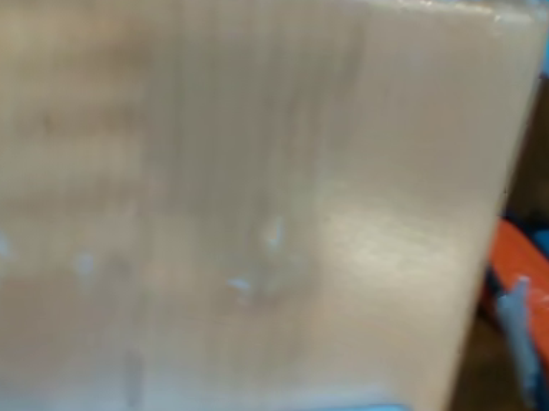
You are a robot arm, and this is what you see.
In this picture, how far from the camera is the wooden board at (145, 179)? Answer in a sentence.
It's roughly 0.190 metres from the lens.
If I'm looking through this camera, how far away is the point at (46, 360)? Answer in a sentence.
It's 0.205 metres away.
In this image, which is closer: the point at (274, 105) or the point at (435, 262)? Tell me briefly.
The point at (274, 105), I think.
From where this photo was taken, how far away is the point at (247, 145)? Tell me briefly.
Looks like 0.192 metres.
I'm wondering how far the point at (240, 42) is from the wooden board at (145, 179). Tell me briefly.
Approximately 0.036 metres.
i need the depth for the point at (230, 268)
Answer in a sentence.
The depth is 0.207 metres.
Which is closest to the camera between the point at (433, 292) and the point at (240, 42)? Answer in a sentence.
It looks like the point at (240, 42) is nearer.
